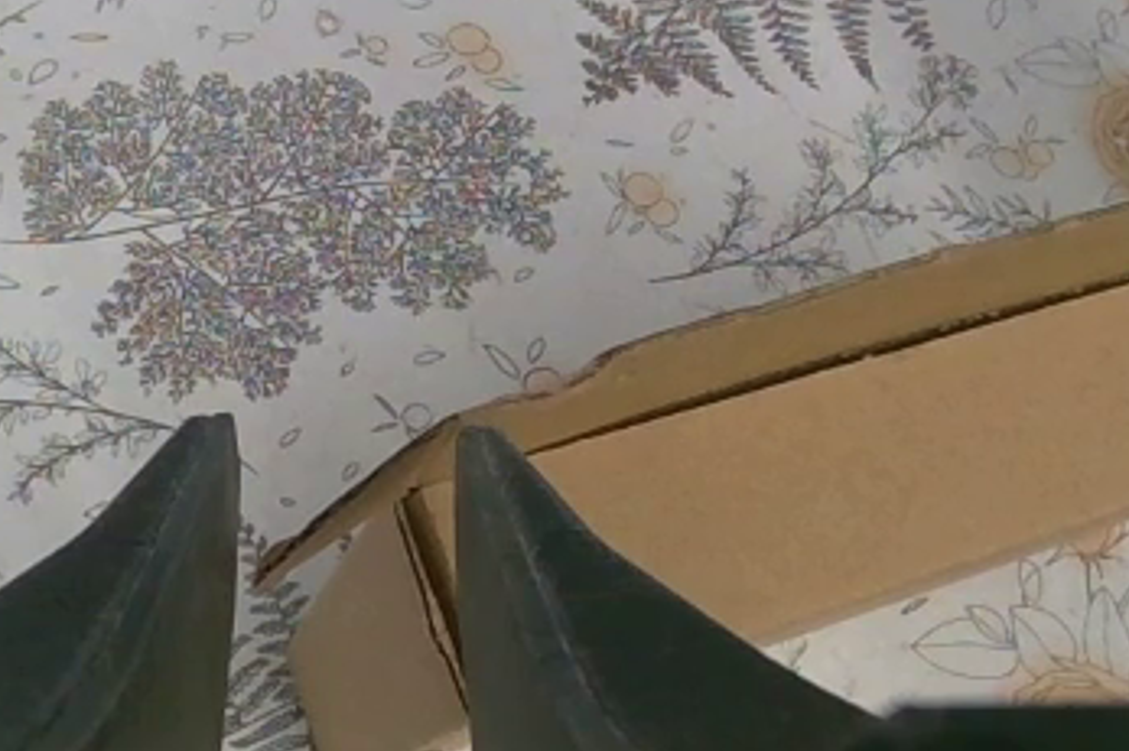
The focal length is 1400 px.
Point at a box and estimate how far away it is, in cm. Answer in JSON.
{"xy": [841, 443], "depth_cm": 18.6}
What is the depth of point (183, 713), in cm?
9.8
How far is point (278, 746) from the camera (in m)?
0.286
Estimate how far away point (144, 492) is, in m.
0.123
